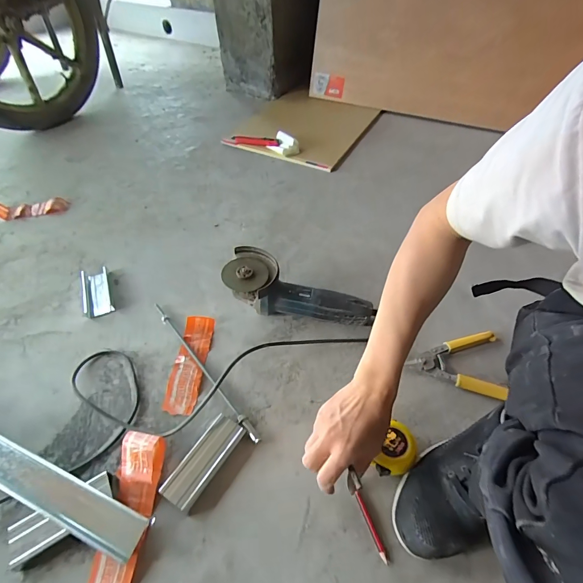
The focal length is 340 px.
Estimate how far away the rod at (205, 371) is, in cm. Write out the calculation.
Edge pixels: (155, 304), (258, 442)
True size ~ 29.5 cm
Size in pixels = sqrt((258 - 155)**2 + (442 - 304)**2) = 172 px
Depth = focal length * true size / size in pixels = 340 * 29.5 / 172 = 58.3 cm
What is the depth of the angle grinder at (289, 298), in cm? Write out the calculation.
Edge pixels: (231, 259), (368, 326)
True size ~ 28.7 cm
Size in pixels = sqrt((368 - 231)**2 + (326 - 259)**2) = 153 px
Depth = focal length * true size / size in pixels = 340 * 28.7 / 153 = 63.8 cm
